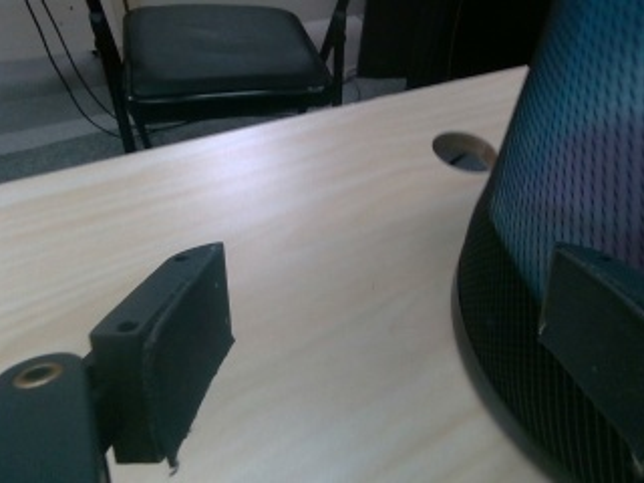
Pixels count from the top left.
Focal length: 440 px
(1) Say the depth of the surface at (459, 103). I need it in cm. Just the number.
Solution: 36.1
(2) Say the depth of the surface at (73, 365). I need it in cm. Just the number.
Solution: 6.6
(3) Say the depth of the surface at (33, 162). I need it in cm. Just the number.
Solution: 132.5
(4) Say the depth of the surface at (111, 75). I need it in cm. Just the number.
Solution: 80.6
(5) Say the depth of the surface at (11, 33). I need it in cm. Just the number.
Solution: 114.0
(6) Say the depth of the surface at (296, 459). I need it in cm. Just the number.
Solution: 16.9
